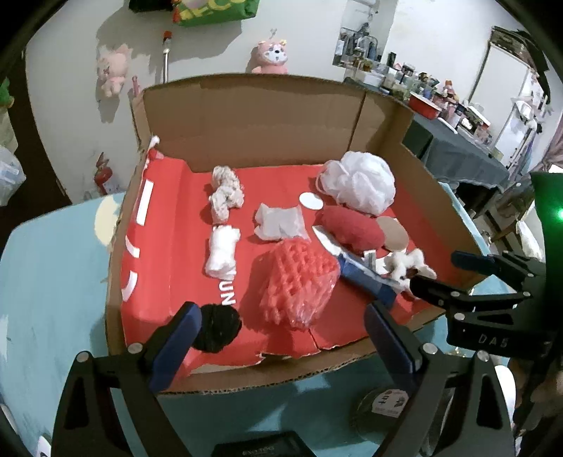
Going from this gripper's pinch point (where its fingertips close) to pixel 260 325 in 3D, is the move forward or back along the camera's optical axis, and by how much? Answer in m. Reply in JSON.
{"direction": "forward", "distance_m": 0.042}

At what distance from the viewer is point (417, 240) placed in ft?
0.833

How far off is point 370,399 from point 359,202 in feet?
0.676

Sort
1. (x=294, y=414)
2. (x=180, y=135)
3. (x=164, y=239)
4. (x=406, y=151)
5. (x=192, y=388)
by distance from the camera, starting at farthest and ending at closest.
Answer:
(x=406, y=151)
(x=180, y=135)
(x=164, y=239)
(x=294, y=414)
(x=192, y=388)

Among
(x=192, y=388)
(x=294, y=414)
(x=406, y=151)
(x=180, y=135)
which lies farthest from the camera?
(x=406, y=151)

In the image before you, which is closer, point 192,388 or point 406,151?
point 192,388

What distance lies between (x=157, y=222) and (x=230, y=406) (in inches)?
7.10

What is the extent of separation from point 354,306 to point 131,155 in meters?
1.323

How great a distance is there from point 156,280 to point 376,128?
34.7 cm

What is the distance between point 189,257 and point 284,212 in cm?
11.0

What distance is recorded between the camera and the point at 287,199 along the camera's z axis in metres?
0.263

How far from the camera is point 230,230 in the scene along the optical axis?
0.199 metres

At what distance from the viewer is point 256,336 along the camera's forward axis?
0.544 ft

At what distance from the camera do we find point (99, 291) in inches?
6.39

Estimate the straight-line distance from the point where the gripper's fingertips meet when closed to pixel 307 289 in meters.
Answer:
0.021

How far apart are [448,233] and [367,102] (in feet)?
0.678

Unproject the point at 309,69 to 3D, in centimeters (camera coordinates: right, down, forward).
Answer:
(13.7, -88.1, 82.1)

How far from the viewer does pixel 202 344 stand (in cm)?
13.5

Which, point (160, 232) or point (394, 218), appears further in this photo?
point (394, 218)

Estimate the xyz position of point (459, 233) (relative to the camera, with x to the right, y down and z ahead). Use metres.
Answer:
(0.218, -0.013, 0.198)

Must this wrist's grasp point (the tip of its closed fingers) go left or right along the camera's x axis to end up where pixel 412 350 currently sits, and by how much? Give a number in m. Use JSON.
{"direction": "right", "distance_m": 0.050}

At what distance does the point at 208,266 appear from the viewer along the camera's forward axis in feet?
0.596

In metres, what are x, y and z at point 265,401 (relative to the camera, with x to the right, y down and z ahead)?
(-0.013, 0.125, 0.138)

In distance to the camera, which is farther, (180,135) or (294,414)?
(180,135)

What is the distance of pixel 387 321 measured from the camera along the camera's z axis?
3.30 inches

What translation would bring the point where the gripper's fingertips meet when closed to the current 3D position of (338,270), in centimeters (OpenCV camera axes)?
(4.3, -1.5, 3.0)

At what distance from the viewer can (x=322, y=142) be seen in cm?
28.3
